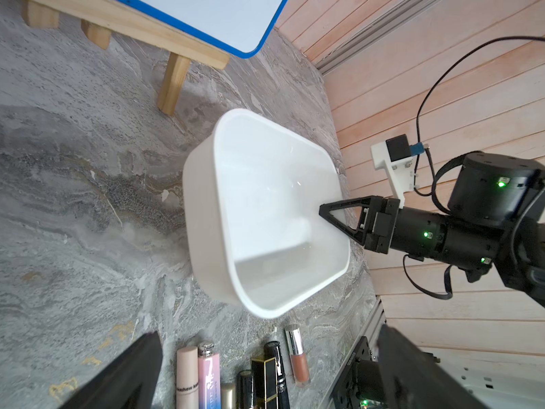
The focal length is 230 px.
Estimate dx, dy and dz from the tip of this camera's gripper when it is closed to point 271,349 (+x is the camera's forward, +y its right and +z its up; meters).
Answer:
(0.191, 0.000, -0.119)

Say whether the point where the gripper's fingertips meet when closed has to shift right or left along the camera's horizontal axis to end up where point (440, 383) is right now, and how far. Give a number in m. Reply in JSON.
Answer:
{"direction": "right", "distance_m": 0.048}

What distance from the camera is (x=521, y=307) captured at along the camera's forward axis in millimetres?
547

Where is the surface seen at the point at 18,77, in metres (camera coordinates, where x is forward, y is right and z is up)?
(0.164, -0.185, 0.087)

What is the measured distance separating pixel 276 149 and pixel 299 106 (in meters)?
0.331

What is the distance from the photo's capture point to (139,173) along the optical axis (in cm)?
21.7

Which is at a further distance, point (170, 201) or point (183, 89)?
point (183, 89)

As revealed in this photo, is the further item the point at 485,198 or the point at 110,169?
the point at 485,198

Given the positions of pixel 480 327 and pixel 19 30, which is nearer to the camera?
pixel 19 30

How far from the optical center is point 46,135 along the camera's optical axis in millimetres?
169

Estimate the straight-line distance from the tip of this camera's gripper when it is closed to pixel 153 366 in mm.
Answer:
45

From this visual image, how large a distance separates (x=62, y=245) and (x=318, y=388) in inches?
15.27

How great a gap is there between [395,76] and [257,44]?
586 mm

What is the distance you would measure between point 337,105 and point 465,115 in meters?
0.335

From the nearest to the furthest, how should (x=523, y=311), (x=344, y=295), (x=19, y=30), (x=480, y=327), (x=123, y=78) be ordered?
(x=19, y=30) → (x=123, y=78) → (x=344, y=295) → (x=523, y=311) → (x=480, y=327)

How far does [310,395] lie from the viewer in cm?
34.1

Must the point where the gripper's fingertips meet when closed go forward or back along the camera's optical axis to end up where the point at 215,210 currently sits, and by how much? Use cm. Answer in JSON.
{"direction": "forward", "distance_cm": 5.7}

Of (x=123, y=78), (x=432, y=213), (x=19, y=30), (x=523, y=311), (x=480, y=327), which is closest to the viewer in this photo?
(x=19, y=30)

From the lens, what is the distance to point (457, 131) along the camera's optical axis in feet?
1.953

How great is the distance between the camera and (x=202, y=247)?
0.164 m

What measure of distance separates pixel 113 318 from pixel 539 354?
0.857 meters

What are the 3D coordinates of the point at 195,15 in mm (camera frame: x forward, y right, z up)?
(177, -59, 135)

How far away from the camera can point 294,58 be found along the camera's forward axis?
602mm

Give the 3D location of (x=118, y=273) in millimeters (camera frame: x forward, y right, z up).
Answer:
(184, -127, -53)

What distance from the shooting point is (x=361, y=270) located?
0.632m

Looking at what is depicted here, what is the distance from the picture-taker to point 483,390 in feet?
1.151

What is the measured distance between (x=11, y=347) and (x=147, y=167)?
0.151m
